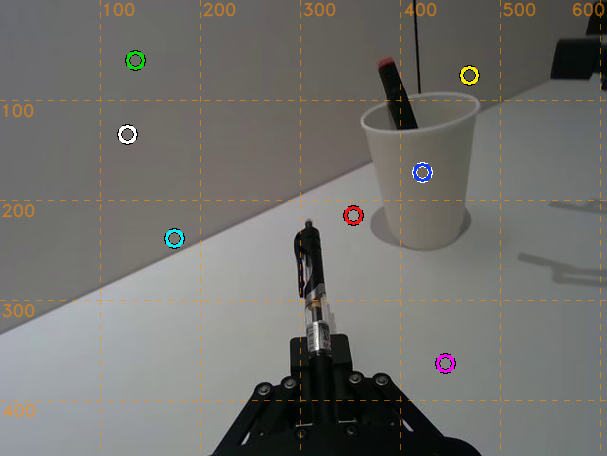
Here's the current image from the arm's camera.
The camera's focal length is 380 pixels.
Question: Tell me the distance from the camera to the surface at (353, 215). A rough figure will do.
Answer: The surface at (353, 215) sits about 39 cm away.

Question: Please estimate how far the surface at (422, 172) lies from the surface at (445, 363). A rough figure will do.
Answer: 13 cm

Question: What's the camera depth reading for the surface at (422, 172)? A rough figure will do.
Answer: The depth is 27 cm.

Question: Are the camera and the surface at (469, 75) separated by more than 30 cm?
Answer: Yes

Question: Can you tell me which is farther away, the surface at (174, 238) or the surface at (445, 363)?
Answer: The surface at (174, 238), I'd say.

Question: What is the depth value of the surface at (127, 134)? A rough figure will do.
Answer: Looks like 33 cm.

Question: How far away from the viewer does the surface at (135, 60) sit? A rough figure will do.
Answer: It's about 32 cm away.

